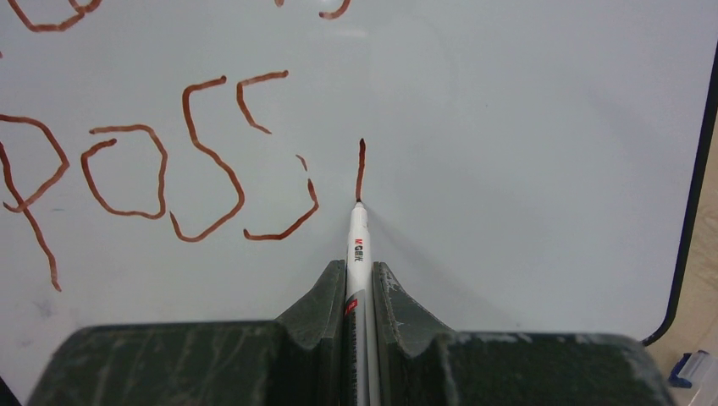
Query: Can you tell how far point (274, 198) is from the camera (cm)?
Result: The range from the camera to point (274, 198) is 18.4 centimetres.
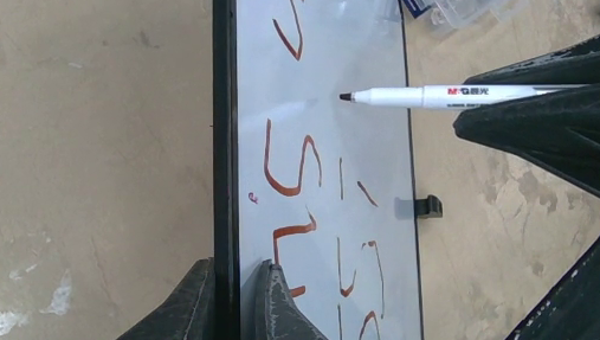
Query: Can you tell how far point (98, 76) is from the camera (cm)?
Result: The range from the camera to point (98, 76) is 35.0 centimetres.
